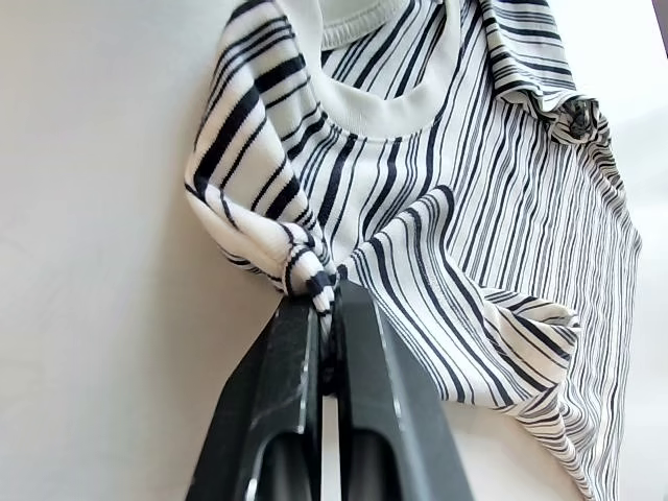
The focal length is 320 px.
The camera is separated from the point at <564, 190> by 9.6 inches.
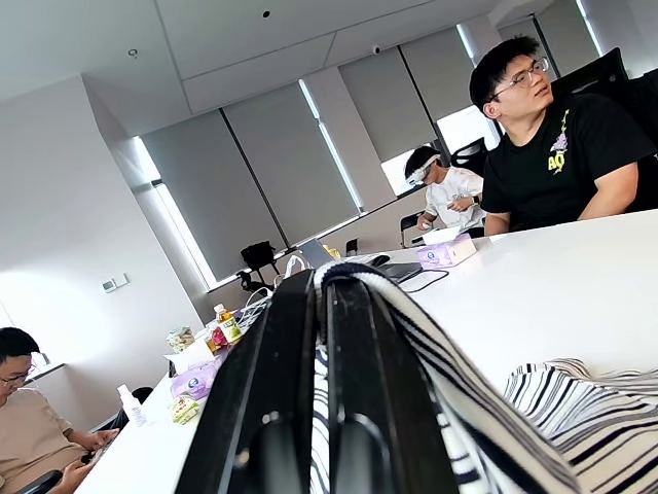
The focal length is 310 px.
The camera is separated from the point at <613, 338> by 12.7 inches.
